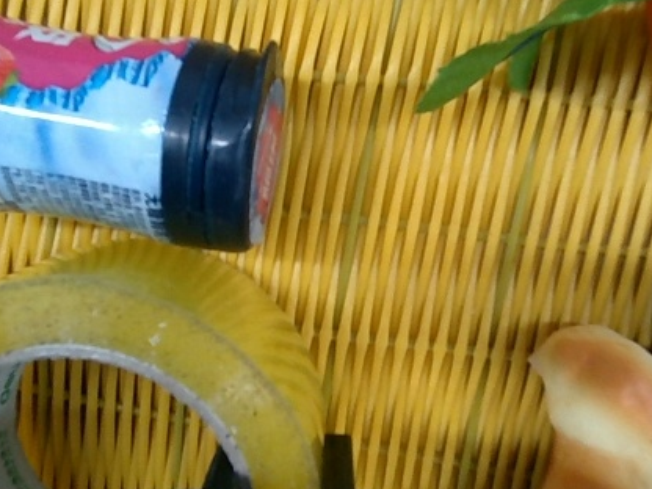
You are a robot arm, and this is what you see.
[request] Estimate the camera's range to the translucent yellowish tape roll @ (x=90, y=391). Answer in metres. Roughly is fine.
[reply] 0.19 m
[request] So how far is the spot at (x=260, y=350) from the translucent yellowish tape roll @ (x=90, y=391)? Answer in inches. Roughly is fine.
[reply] 3 in
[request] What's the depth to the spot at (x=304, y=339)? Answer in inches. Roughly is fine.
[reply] 7 in
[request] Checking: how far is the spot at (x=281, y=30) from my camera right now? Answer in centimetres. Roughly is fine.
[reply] 16 cm
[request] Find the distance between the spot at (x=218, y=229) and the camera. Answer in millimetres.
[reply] 137 mm
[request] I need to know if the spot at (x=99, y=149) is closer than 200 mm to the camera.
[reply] Yes
